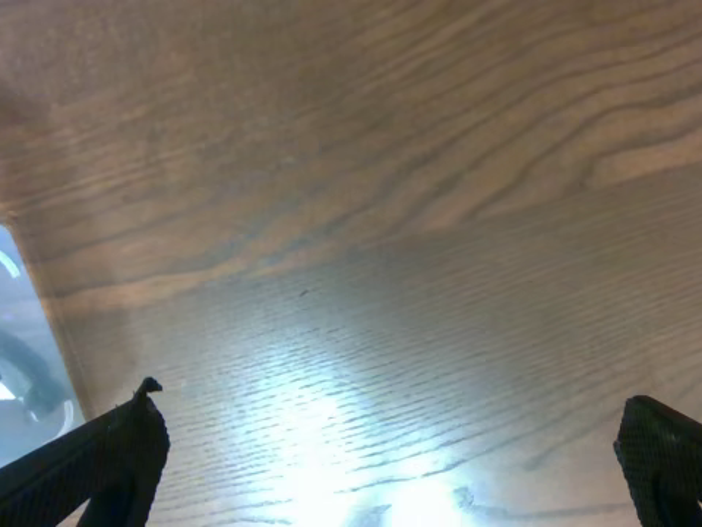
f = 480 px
Of the surface at (x=290, y=172) and the surface at (x=651, y=407), is the latter farther from the camera? (yes/no) no
Tell me the distance from the camera to the surface at (x=163, y=245). [inches] Roughly 12.3 inches from the viewpoint.
From the surface at (x=562, y=379), how far is the surface at (x=243, y=306)? [inches] Just about 8.5 inches.
what's the real distance the surface at (x=163, y=245) to the surface at (x=445, y=404)
[inches] Just about 8.3 inches.
depth from camera for the surface at (x=81, y=220)
[inches] I'd say 12.4 inches.
So how far away from us is the surface at (x=562, y=379) in this picture? [inches] The surface at (x=562, y=379) sits about 11.9 inches away.
From the camera, how far is the surface at (x=243, y=306)? [inches] 12.4 inches from the camera.
Looking at this photo, what's the depth of the surface at (x=445, y=404)? [inches] Estimated at 12.4 inches.
